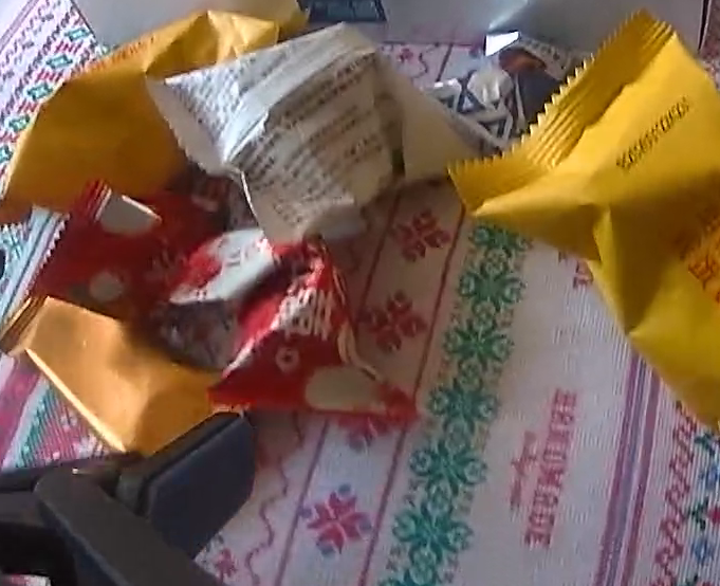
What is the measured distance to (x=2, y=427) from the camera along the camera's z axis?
9.46 inches

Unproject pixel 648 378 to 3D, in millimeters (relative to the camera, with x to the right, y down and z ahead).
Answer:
(73, 22, 190)

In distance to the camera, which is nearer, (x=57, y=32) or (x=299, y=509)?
(x=299, y=509)

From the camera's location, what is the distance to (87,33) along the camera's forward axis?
33.8 centimetres

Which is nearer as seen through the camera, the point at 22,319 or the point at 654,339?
the point at 654,339

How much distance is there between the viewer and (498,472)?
0.620ft

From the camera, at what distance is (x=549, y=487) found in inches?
7.23

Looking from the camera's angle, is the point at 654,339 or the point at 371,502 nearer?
the point at 654,339

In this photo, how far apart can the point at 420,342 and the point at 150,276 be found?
0.076 meters

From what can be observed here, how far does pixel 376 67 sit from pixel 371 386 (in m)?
0.086

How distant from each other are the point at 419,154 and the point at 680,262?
0.089 meters

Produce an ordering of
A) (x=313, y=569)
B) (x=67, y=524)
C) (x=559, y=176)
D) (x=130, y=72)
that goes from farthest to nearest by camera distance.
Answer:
(x=130, y=72), (x=313, y=569), (x=559, y=176), (x=67, y=524)

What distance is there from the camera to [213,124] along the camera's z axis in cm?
21.8

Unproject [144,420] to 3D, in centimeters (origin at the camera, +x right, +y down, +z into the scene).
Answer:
(-6.0, 3.5, 20.9)

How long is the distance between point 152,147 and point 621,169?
0.155 m

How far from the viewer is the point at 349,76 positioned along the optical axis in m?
0.207

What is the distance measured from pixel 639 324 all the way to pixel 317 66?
0.357ft

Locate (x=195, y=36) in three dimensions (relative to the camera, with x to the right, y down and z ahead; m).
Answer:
(-0.055, -0.081, 0.240)

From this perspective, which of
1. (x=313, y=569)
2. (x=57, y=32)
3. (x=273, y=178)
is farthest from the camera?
(x=57, y=32)

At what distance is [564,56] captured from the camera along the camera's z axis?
236 mm

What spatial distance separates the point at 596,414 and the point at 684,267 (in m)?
0.051

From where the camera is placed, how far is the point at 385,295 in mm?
222

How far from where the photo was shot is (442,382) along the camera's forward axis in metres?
0.205
